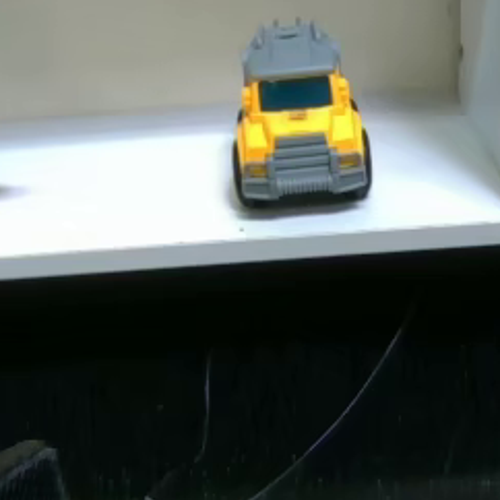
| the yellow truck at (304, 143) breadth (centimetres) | 5.5 |
